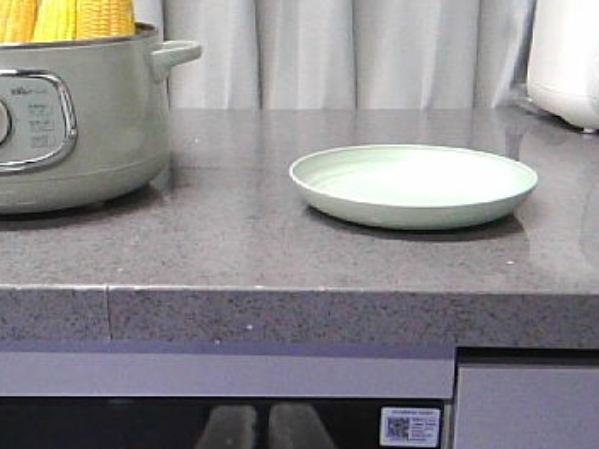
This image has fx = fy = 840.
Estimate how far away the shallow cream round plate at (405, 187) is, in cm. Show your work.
True span: about 18.4 cm
Edge pixels: (298, 187), (533, 187)
Span in pixels = 533 - 298 = 235 px
Depth = focal length * true span / span in pixels = 840 * 18.4 / 235 = 65.8 cm
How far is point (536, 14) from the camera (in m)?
1.02
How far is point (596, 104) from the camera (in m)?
0.92
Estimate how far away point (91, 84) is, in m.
0.63
